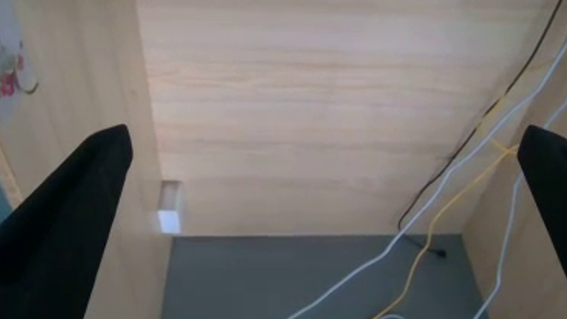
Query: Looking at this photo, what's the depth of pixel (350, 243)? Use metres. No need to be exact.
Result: It's roughly 1.25 m from the lens.
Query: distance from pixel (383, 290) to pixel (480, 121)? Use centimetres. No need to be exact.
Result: About 44 cm apart.
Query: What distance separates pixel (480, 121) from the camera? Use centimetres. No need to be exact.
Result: 103 cm from the camera.
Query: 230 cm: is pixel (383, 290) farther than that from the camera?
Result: No.
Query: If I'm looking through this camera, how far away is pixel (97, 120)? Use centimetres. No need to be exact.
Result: Looks like 62 cm.
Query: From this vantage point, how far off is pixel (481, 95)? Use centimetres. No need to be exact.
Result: 98 cm, roughly.
